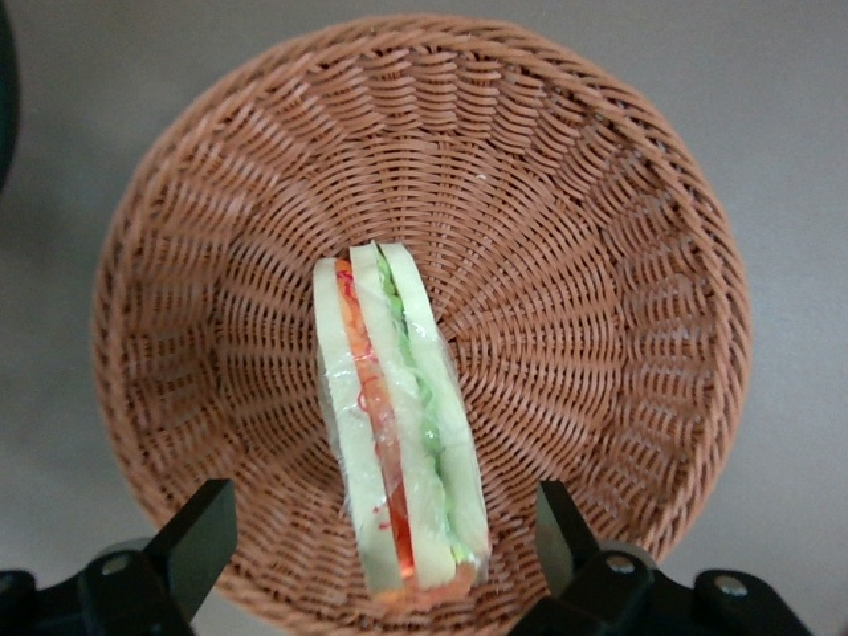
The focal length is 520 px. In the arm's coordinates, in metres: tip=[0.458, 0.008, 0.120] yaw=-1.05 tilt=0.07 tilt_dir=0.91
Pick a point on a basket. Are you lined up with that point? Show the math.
Basket: pixel (596, 265)
Going straight down, the gripper lands at: (394, 467)
Offset right in the picture ≈ 0.096 m
Offset up in the picture ≈ 0.072 m
Picture right, in the arm's axes = (cos(yaw), sin(yaw)) = (cos(-1.05), sin(-1.05)) = (0.498, -0.867)
Picture up, in the arm's axes = (-sin(yaw), cos(yaw)) = (0.867, 0.498)
Move = offset right × picture right + offset up × picture up = 0.096 × (0.498, -0.867) + 0.072 × (0.867, 0.498) = (0.110, -0.047) m
Target = tip + move = (0.458, 0.008) + (0.110, -0.047) = (0.568, -0.039) m
Length of the move = √(0.110² + (-0.047)²) = 0.120 m
Lined up (within 0.02 m)? 0.120 ≥ 0.02, so no
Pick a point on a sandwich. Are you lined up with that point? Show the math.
Sandwich: pixel (398, 437)
Going straight down, the gripper lands at: (394, 467)
Offset right in the picture ≈ 0.000 m
Offset up in the picture ≈ 0.008 m
Picture right, in the arm's axes = (cos(yaw), sin(yaw)) = (cos(-1.05), sin(-1.05)) = (0.498, -0.867)
Picture up, in the arm's axes = (-sin(yaw), cos(yaw)) = (0.867, 0.498)
Move = offset right × picture right + offset up × picture up = 0.000 × (0.498, -0.867) + 0.008 × (0.867, 0.498) = (0.007, 0.004) m
Target = tip + move = (0.458, 0.008) + (0.007, 0.004) = (0.465, 0.012) m
Length of the move = √(0.007² + 0.004²) = 0.008 m
Lined up (within 0.02 m)? 0.008 < 0.02, so yes
